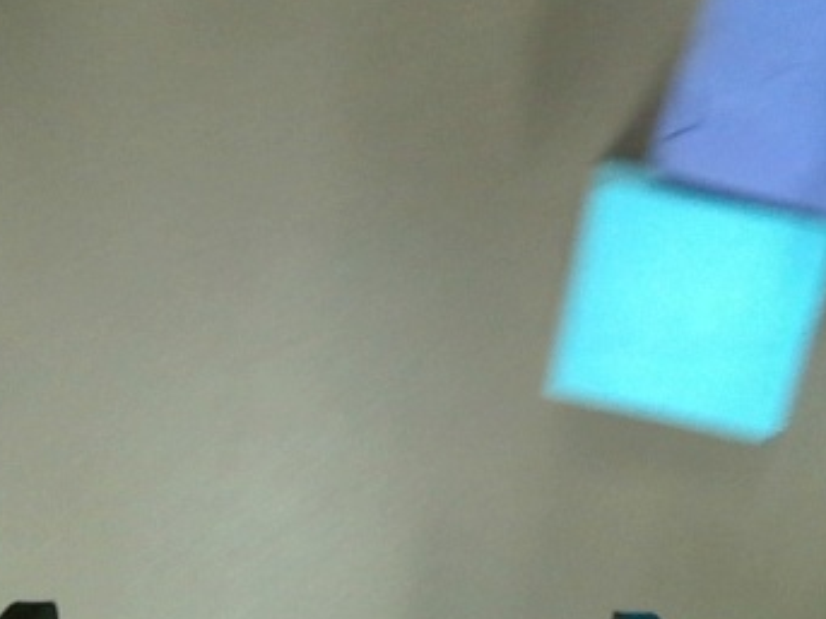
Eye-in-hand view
- If you rotated this photo by 180 degrees, would the light blue block at [694, 297] be the higher of the two, compared with the purple block at [824, 73]?
- Yes
- If the light blue block at [694, 297] is to end up where the purple block at [824, 73] is now, must it go right or left in the camera view?
- Right
